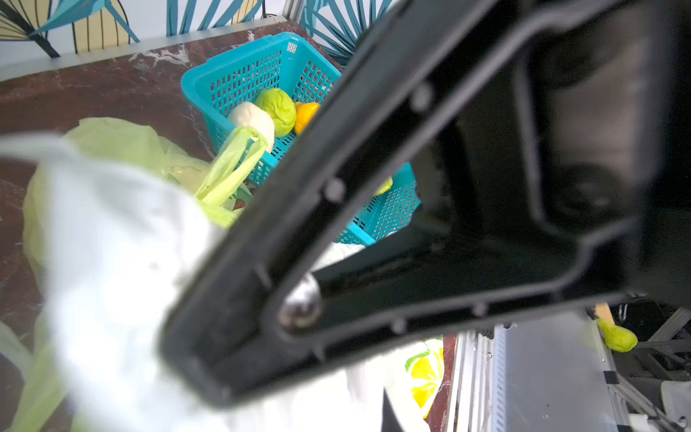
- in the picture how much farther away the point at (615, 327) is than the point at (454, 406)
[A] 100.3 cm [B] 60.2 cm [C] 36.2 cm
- [C] 36.2 cm
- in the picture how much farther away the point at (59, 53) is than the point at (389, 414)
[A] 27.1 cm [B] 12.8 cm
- [A] 27.1 cm
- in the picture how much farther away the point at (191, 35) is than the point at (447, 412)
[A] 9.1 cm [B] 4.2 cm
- [A] 9.1 cm
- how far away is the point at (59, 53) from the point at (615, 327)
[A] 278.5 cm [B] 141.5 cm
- [B] 141.5 cm
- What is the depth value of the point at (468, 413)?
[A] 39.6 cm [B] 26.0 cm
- [A] 39.6 cm
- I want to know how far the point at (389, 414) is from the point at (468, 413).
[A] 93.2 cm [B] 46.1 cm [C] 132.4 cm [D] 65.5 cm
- [B] 46.1 cm
